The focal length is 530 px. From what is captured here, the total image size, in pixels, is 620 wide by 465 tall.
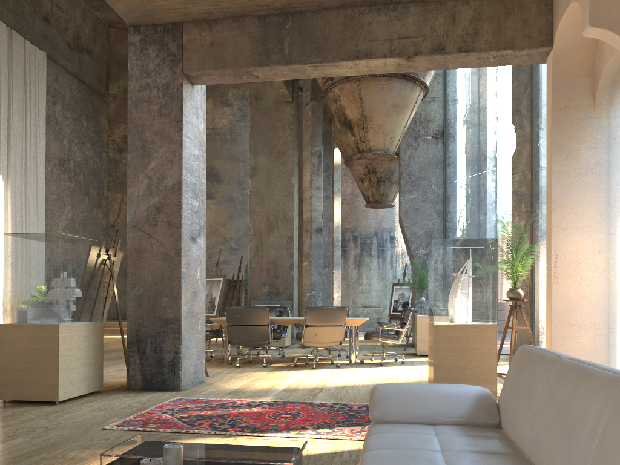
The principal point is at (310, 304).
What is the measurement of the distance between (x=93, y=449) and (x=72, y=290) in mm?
25244

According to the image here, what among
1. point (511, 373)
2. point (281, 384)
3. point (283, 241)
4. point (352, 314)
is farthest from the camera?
point (352, 314)

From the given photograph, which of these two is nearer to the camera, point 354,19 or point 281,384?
point 354,19

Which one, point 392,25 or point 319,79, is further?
point 319,79

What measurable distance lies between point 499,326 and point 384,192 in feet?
49.8

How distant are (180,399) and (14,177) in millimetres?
13161

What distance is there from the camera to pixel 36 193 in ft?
52.6

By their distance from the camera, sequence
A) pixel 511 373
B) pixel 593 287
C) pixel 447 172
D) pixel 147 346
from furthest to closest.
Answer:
pixel 447 172 → pixel 147 346 → pixel 593 287 → pixel 511 373

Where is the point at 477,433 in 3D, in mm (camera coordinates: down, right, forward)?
(533, 690, 2192)

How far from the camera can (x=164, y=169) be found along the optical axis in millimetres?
5571

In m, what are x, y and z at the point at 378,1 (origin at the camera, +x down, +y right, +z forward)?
(-2.94, 0.66, 5.16)

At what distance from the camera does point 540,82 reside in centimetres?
2053

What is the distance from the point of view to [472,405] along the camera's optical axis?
2351 mm

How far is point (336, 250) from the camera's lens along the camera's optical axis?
16.2 m

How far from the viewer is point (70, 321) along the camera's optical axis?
1008 inches

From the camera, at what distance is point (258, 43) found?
17.8ft

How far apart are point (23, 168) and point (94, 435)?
14.5 metres

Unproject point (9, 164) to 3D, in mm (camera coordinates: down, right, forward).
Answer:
(-3904, -8363, 14832)

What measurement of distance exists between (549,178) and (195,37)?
3839 millimetres

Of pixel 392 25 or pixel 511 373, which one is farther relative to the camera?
pixel 392 25

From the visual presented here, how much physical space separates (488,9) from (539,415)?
4668 millimetres

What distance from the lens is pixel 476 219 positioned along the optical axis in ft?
145

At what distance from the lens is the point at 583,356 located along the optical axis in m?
4.98
